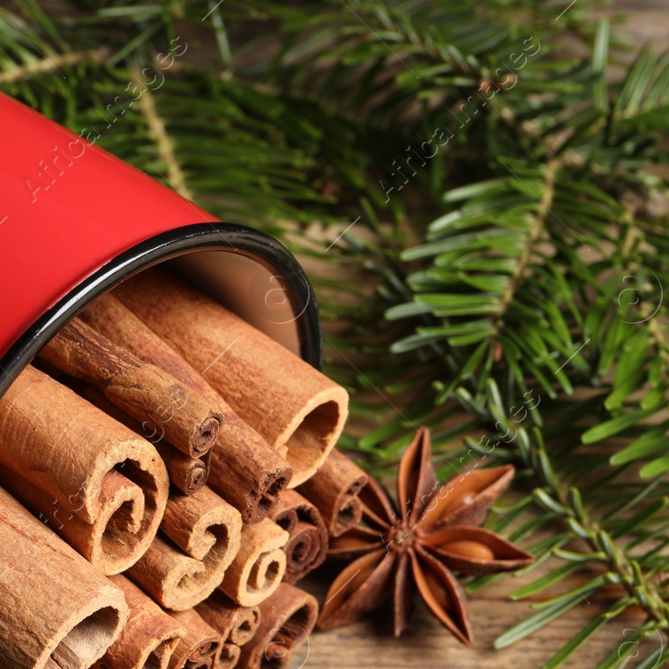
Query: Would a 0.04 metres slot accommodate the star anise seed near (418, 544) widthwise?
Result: yes
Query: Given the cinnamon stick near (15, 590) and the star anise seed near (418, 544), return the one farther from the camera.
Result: The star anise seed is the more distant one.
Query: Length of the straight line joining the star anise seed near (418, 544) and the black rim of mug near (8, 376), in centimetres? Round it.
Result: 9 centimetres or so.
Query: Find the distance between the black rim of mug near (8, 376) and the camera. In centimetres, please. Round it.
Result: Depth: 19 centimetres.
